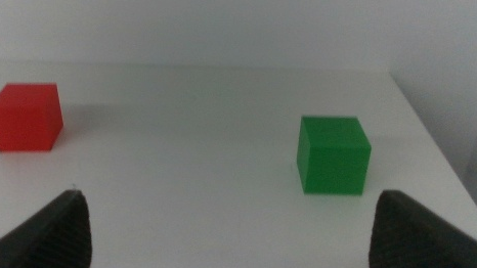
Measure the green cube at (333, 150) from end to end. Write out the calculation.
Physical size ~ 6.7 cm
Endpoints: (332, 195), (335, 117)
Size in the image = sqrt((335 - 332)**2 + (195 - 117)**2) = 78 px
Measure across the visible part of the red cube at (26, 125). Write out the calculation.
Physical size ~ 6.8 cm
Endpoints: (26, 83), (26, 151)
Size in the image = 151 - 83 = 68 px
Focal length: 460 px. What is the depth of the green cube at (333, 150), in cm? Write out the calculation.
Distance from the camera = focal length * physical size / size in the image = 460 * 6.7 / 78 = 39.5 cm
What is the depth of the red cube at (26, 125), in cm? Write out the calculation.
Distance from the camera = focal length * physical size / size in the image = 460 * 6.8 / 68 = 46.0 cm
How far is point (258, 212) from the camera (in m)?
0.377
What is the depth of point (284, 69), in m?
0.638
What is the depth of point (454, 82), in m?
0.630
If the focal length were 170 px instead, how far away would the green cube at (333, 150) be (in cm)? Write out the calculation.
Distance from the camera = focal length * physical size / size in the image = 170 * 6.7 / 78 = 14.6 cm
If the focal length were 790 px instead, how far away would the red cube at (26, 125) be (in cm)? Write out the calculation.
Distance from the camera = focal length * physical size / size in the image = 790 * 6.8 / 68 = 79.0 cm
